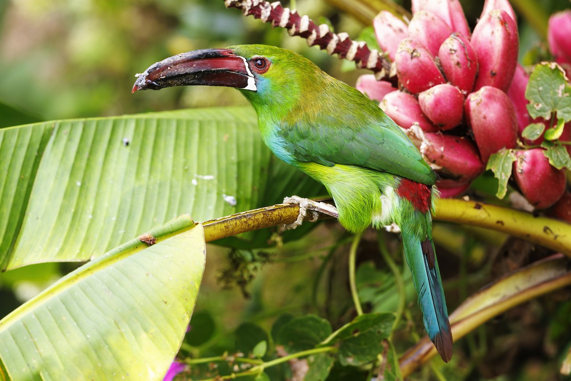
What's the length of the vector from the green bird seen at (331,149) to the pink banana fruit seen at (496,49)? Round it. The distance is about 15 centimeters.
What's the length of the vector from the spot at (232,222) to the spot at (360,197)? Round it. The distance is about 14 centimeters.
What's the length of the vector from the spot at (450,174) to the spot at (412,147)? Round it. The distance is about 4 centimeters.
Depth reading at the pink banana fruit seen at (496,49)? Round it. 65 centimeters.
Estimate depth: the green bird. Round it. Somewhere near 66 centimeters.
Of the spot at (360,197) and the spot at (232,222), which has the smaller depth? I'd say the spot at (232,222).
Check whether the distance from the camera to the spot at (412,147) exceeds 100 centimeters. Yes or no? no
